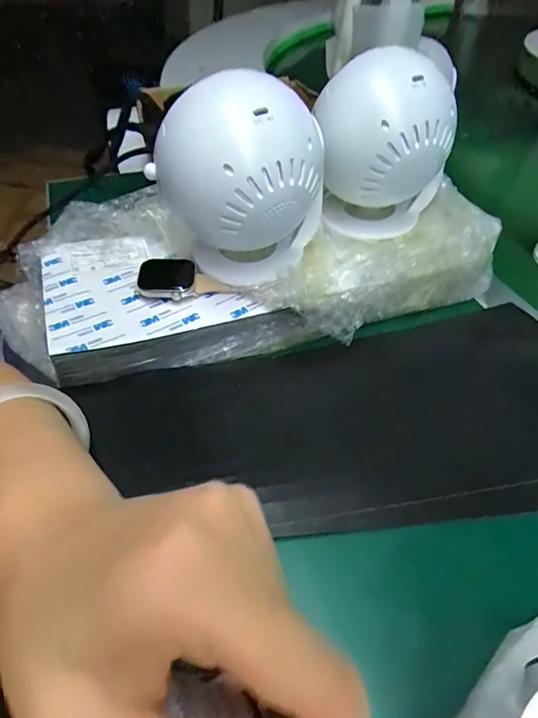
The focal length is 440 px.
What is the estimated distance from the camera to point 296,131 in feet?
0.834

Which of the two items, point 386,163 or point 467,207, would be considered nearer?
point 386,163

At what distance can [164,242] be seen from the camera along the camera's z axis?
354mm

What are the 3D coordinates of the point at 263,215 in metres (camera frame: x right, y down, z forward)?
(-0.004, -0.089, 0.271)

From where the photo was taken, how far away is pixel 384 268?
0.318 metres

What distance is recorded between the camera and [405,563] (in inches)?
9.74

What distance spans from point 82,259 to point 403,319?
264 mm

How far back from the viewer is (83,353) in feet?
0.929

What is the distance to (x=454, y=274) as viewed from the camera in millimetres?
348

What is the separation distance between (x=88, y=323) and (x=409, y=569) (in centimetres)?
25.1

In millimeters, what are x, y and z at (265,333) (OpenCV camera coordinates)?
(-3, -19, 323)

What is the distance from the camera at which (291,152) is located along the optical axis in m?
0.252

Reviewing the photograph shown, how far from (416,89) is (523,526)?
0.905ft

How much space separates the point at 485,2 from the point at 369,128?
1686 mm

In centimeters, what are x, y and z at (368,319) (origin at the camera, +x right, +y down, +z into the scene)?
(7.9, -3.2, 35.1)

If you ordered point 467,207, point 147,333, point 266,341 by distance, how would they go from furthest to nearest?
point 467,207 → point 266,341 → point 147,333

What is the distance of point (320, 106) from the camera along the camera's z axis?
318 millimetres

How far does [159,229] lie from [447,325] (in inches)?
9.85

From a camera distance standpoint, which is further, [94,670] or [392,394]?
[392,394]

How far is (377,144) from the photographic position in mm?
299

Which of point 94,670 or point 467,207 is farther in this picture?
point 467,207

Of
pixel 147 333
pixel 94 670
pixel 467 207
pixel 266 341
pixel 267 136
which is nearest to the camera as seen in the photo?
pixel 94 670

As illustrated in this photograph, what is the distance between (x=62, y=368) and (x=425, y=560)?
0.814ft
